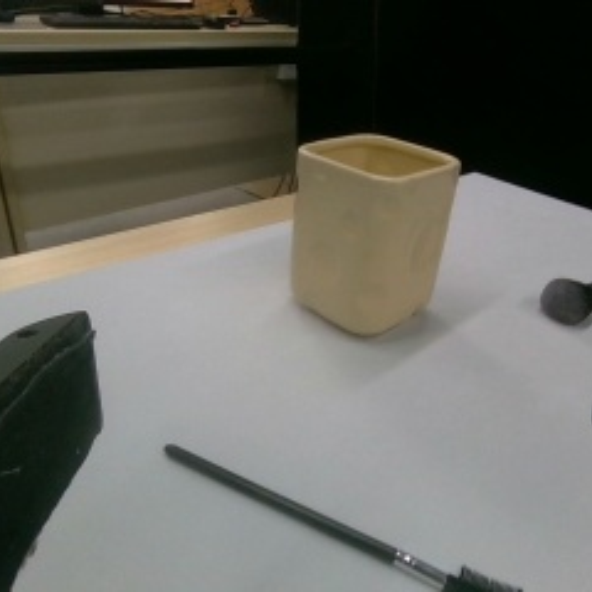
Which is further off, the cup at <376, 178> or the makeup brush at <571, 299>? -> The makeup brush.
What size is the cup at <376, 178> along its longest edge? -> 0.136 metres.
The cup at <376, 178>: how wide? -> 0.093 metres.
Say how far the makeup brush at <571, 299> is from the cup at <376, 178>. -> 0.184 metres.
